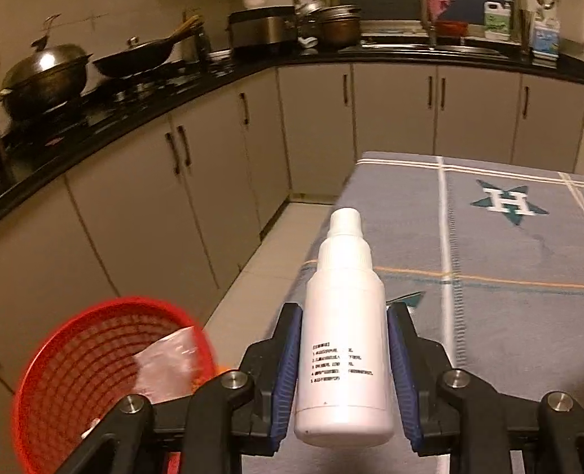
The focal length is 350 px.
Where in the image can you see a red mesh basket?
[83,367]

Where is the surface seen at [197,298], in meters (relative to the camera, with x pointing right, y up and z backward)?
(-0.331, -0.211, -1.159)

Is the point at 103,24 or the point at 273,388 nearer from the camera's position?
the point at 273,388

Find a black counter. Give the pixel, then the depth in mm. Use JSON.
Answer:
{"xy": [123, 102], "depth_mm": 897}

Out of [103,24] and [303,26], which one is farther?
[303,26]

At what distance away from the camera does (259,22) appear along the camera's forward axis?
4.407ft

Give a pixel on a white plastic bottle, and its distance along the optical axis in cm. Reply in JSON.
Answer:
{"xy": [343, 345], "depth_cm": 9.7}

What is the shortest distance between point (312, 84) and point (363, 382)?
1545mm

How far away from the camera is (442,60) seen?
1182 mm

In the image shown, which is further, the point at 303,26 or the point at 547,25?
the point at 303,26

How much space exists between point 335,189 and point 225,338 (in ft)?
3.07

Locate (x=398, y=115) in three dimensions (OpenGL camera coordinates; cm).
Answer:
(45.2, 53.1, -139.3)

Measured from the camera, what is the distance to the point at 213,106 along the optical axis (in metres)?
1.10

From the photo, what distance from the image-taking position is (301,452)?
0.589 ft

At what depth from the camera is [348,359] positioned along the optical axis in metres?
0.09

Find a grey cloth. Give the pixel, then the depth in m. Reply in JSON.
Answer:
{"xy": [518, 255], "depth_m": 0.296}

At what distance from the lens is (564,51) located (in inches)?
44.83

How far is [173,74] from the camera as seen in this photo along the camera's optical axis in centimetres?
123.7

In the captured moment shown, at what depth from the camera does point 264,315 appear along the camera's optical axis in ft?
4.06

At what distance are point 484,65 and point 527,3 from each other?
688mm

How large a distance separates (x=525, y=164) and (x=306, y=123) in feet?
3.43
